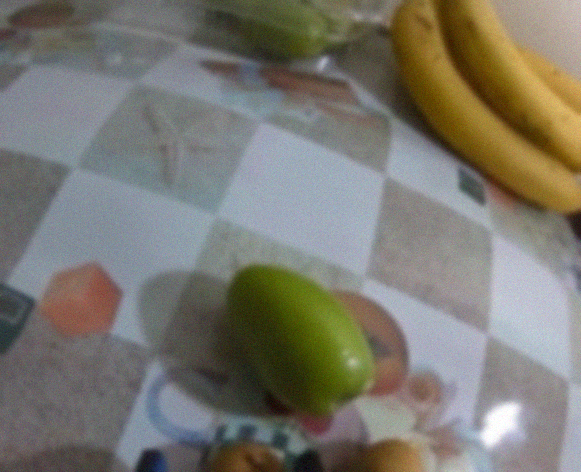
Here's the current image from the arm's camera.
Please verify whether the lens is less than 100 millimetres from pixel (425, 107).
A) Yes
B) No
B)
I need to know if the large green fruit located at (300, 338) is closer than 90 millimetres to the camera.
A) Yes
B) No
B)
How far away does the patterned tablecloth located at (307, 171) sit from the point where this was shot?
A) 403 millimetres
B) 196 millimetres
B)
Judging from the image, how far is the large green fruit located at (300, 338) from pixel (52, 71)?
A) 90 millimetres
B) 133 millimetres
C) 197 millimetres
C)
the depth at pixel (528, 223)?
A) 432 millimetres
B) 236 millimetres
B)
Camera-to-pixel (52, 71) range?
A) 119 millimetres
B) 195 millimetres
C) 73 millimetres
B)
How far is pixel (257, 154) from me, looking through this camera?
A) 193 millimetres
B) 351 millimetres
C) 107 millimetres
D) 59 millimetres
A)
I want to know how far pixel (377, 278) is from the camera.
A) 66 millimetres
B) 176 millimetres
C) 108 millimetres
B)
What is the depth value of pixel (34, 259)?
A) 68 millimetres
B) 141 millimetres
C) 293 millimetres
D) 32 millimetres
B)
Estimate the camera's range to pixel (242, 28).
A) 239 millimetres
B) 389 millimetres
A)
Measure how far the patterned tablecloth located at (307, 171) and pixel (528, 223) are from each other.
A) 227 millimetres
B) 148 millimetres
B)
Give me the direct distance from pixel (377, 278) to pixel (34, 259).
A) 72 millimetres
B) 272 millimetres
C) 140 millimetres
C)
